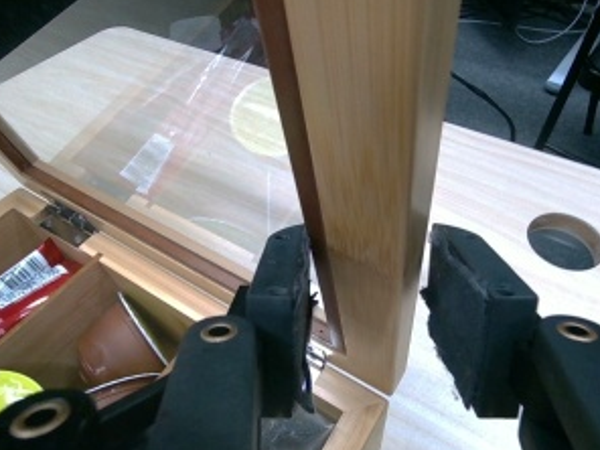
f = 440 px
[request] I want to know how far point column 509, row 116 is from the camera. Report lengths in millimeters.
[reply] around 1349 mm
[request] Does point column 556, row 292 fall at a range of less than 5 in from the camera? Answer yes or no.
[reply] no
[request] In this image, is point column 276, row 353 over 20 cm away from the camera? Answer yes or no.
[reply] no
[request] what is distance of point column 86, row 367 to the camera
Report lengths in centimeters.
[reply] around 20 cm
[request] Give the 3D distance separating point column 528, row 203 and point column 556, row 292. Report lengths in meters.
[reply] around 0.08 m
